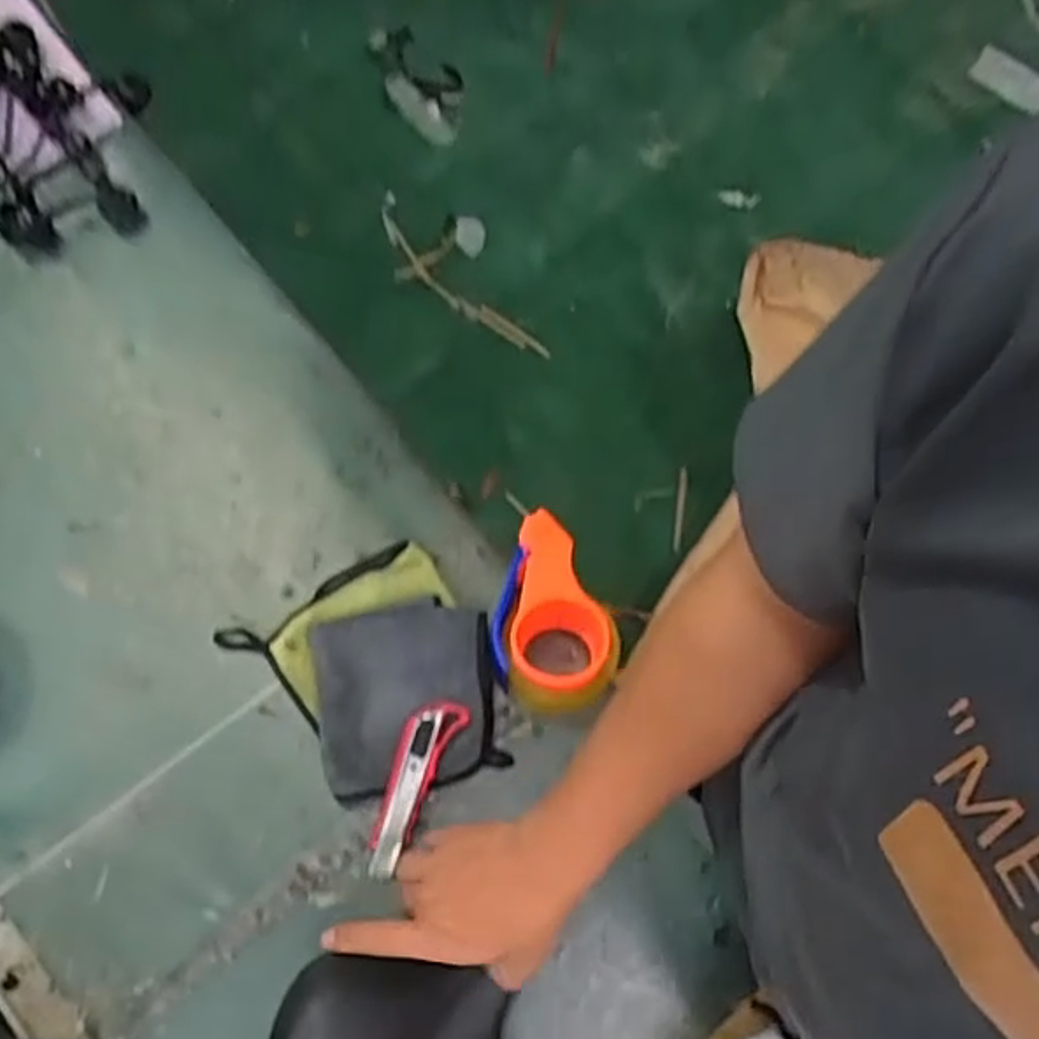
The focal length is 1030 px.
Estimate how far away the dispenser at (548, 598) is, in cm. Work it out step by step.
Edge pixels: (521, 521), (609, 688)
Real size across the line of sight ≈ 16.2 cm
Size in the image = √((609 − 521)² + (688 − 521)²) = 189 px
Depth = focal length × real size / size in the image = 1030 × 16.2 / 189 = 88.3 cm
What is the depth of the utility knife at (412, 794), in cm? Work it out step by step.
Edge pixels: (452, 701), (368, 872)
Real size across the line of sight ≈ 15.8 cm
Size in the image = √((452 − 368)² + (872 − 701)²) = 191 px
Depth = focal length × real size / size in the image = 1030 × 15.8 / 191 = 85.2 cm
